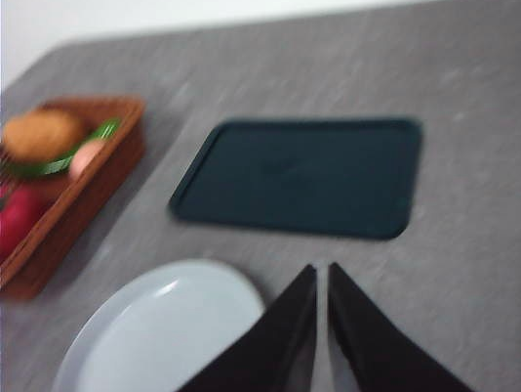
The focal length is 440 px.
**Question:** how far do I still have to push forward to be even with the brown wicker basket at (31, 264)
I need it in cm. Round it.
**Answer:** 27

**Question:** how far do I still have to push forward to be even with the pale round plate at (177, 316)
I need it in cm. Round it.
**Answer:** 22

**Question:** how far should the hand go to the side and up or down to be in front of the pale round plate
I need it in cm. Round it. Count right and up as positive.
**Answer:** [-13, -19]

**Question:** How far should you strafe to line up with the brown wicker basket? I need it in cm. Round it. Count right as positive.
**Answer:** -29

